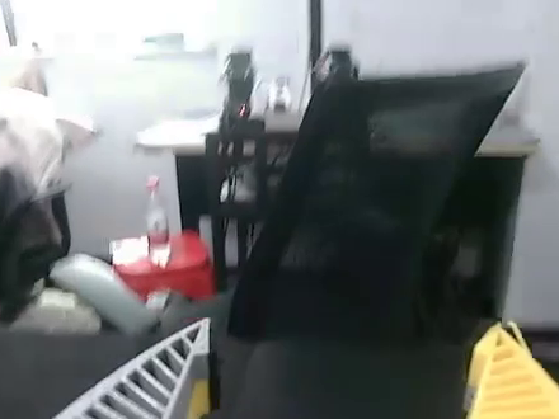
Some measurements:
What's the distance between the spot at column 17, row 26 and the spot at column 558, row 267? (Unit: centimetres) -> around 172.3 centimetres
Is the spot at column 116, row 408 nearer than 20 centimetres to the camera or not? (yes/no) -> yes
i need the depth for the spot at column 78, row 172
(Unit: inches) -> around 70.5 inches
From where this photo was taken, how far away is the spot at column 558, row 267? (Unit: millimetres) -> around 1666 millimetres
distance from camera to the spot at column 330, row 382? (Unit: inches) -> around 20.0 inches
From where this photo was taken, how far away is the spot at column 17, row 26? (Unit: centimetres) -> around 170.8 centimetres
